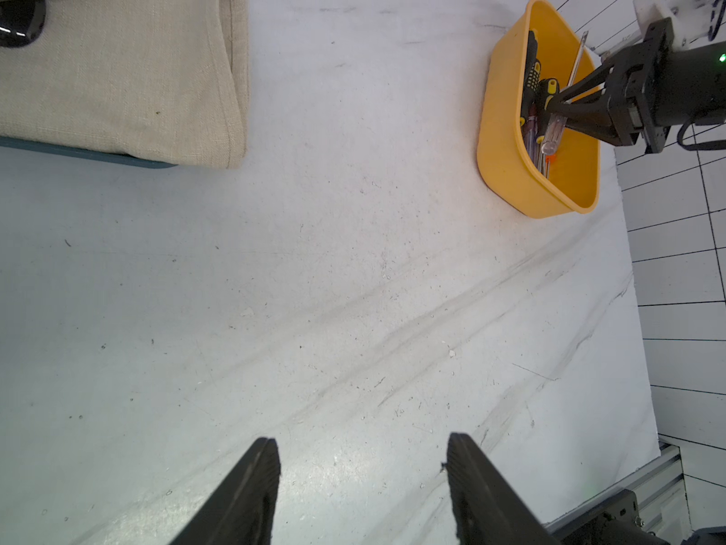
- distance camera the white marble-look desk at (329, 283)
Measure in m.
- The white marble-look desk at (329, 283) sits about 0.255 metres away.
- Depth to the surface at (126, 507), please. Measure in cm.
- I'd estimate 17.1 centimetres.
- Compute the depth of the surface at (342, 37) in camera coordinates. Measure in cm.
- 29.7 centimetres or so.
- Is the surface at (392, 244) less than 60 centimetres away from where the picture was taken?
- Yes
